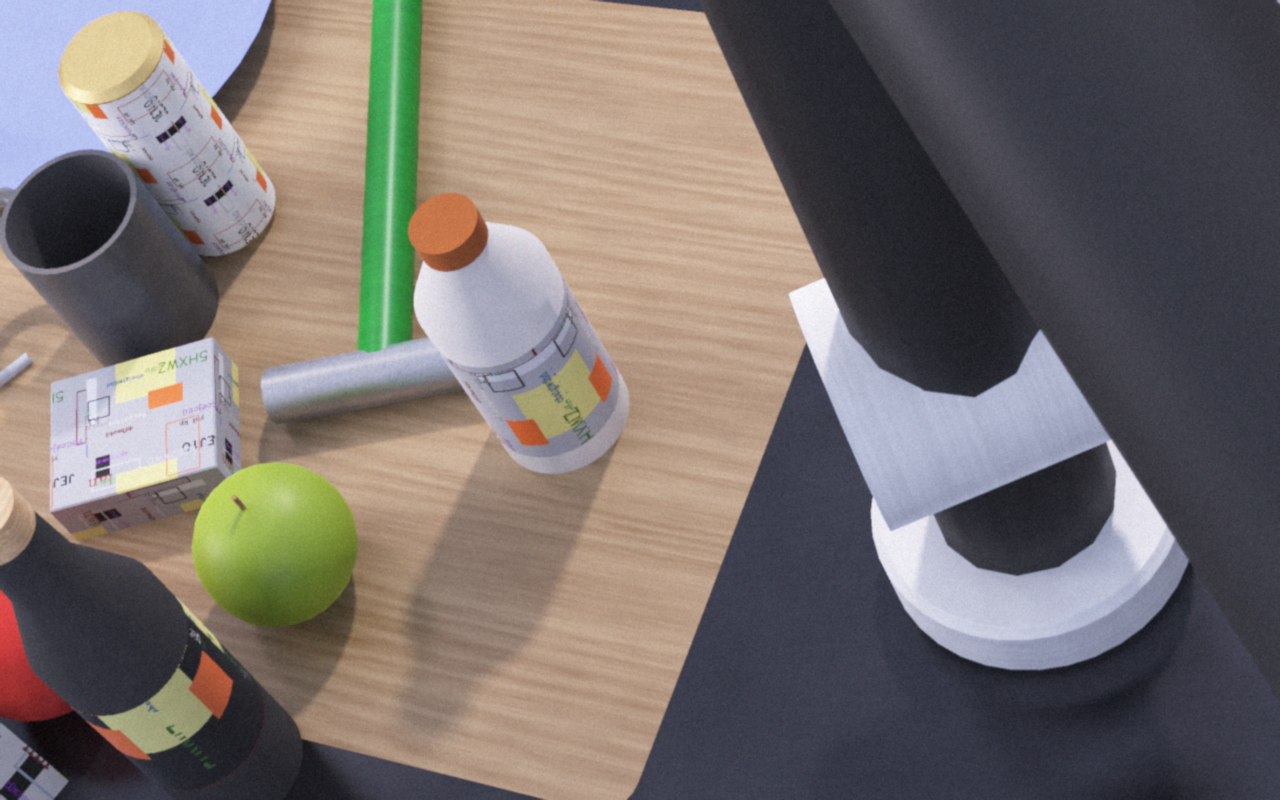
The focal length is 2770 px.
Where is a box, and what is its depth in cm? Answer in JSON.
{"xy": [143, 438], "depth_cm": 127.6}
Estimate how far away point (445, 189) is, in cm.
133.7
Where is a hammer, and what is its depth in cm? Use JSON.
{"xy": [384, 251], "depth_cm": 129.5}
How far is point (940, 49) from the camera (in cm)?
54.2
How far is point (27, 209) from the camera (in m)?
1.304
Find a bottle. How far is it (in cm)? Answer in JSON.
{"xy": [142, 666], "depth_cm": 107.9}
